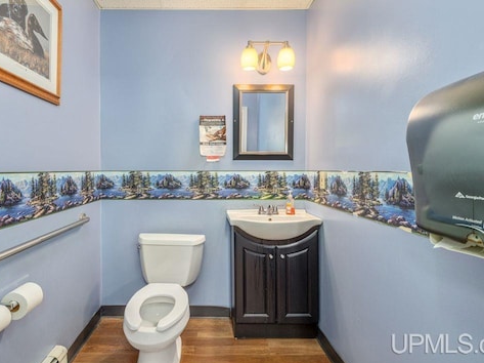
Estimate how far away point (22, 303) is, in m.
1.040
